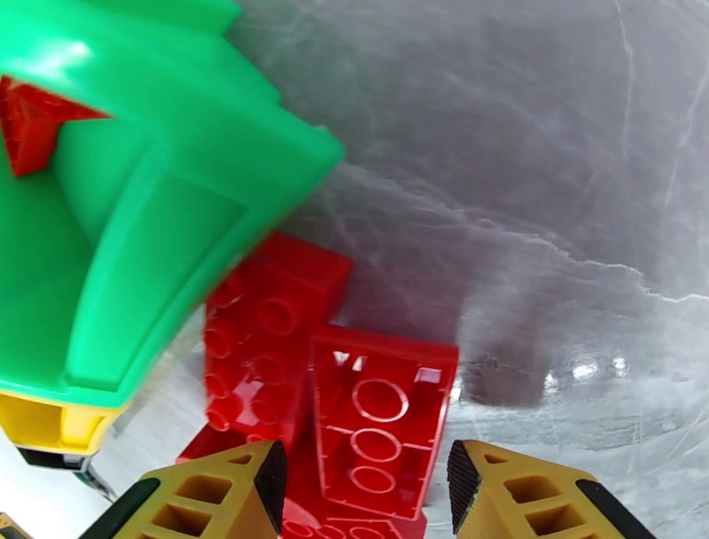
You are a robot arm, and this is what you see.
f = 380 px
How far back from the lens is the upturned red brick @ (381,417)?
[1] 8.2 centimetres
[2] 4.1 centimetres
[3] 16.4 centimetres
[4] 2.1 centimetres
[1]
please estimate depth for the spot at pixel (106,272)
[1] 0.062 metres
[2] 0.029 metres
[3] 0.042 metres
[1]
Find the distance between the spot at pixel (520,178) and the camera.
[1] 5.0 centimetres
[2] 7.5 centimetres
[2]
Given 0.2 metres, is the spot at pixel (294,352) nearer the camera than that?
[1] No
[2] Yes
[2]
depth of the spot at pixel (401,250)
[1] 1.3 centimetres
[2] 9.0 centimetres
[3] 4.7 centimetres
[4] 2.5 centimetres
[2]
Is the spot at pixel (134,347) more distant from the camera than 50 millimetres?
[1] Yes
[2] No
[1]
